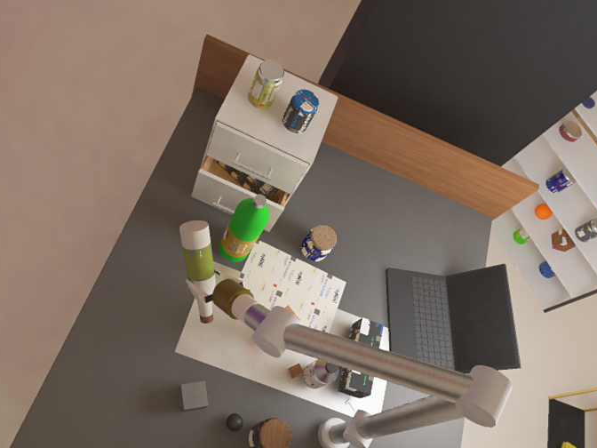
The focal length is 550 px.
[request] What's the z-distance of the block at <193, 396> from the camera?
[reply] Approximately 1.32 metres.
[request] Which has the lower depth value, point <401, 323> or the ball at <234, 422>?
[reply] The ball at <234, 422> is closer.
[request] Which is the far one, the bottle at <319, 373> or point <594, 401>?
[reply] point <594, 401>
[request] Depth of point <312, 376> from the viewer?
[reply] 1.42 metres from the camera.
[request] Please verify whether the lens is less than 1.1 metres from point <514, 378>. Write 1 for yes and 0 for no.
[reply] 0
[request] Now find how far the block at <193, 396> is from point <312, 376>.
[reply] About 0.31 metres apart.
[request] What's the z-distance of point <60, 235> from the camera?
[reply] Roughly 2.05 metres from the viewpoint.
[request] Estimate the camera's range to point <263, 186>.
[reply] Point <263, 186> sits about 1.61 metres away.
